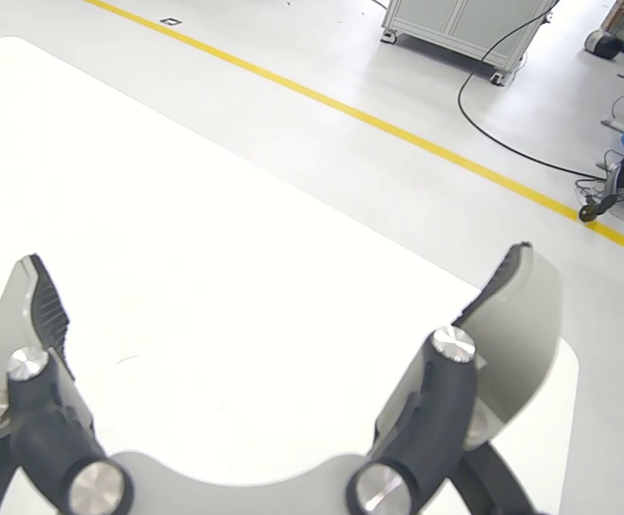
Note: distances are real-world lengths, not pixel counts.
Give an estimate of the distance between the point at (167, 192) and the point at (259, 70). I'd say 1.89 metres.
between the point at (167, 192) and the point at (35, 381) which is further from camera The point at (167, 192) is the more distant one.
Camera-to-point at (499, 122) range? That's 2.30 metres.
depth of the point at (259, 70) 2.06 metres or so.
Of the point at (432, 55) and the point at (253, 97), which has the smaller depth? The point at (253, 97) is the nearer one.
Tell me how far it is between the point at (253, 97) and the point at (432, 55). Estimated: 1.68 metres.
